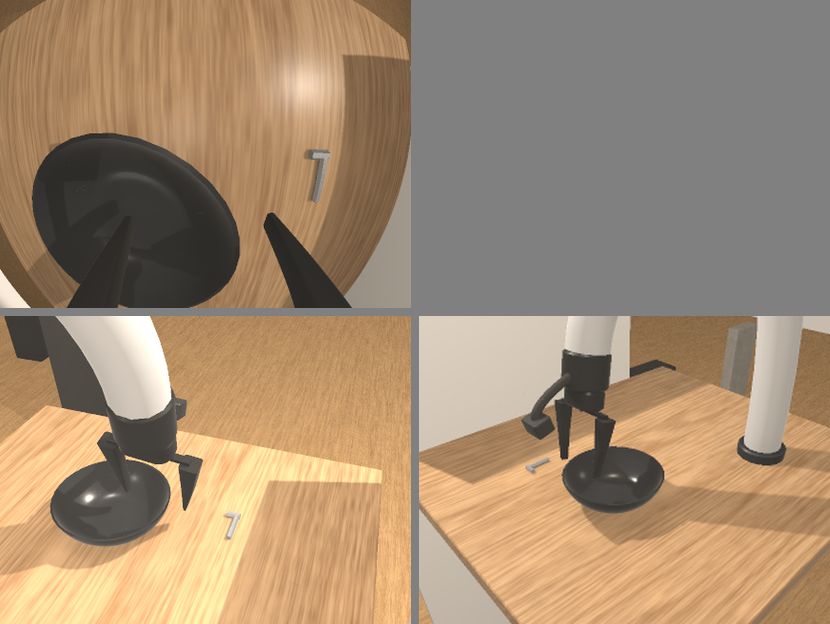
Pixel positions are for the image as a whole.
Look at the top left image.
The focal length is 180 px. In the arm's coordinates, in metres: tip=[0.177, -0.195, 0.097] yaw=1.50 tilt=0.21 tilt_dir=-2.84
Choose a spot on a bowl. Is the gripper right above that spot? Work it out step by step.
Bowl: pixel (161, 207)
Going straight down, the gripper lands at: (201, 206)
Gap right in the image ≈ -0.032 m
Gap up in the image ≈ -0.010 m
Image right, in the arm's axes = (cos(yaw), sin(yaw)) = (cos(1.50), sin(1.50)) = (0.071, 0.997)
Image up, in the arm's axes = (-sin(yaw), cos(yaw)) = (-0.997, 0.071)
Move = gap right · image right + gap up · image up = -0.032 · (0.071, 0.997) + (-0.010) · (-0.997, 0.071) = (0.008, -0.033) m
New position = tip + move = (0.177, -0.195) + (0.008, -0.033) = (0.185, -0.228) m
Length of the move = √(0.008² + (-0.033)²) = 0.034 m
Lined up (within 0.02 m)? 0.034 ≥ 0.02, so no
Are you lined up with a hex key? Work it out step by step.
Hex key: pixel (320, 170)
Going straight down, the gripper lands at: (201, 206)
Gap right in the image ≈ 0.104 m
Gap up in the image ≈ 0.025 m
Image right, in the arm's axes = (cos(yaw), sin(yaw)) = (cos(1.50), sin(1.50)) = (0.071, 0.997)
Image up, in the arm's axes = (-sin(yaw), cos(yaw)) = (-0.997, 0.071)
Move = gap right · image right + gap up · image up = 0.104 · (0.071, 0.997) + 0.025 · (-0.997, 0.071) = (-0.018, 0.105) m
New position = tip + move = (0.177, -0.195) + (-0.018, 0.105) = (0.159, -0.090) m
Length of the move = √((-0.018)² + 0.105²) = 0.107 m
Lined up (within 0.02 m)? 0.107 ≥ 0.02, so no
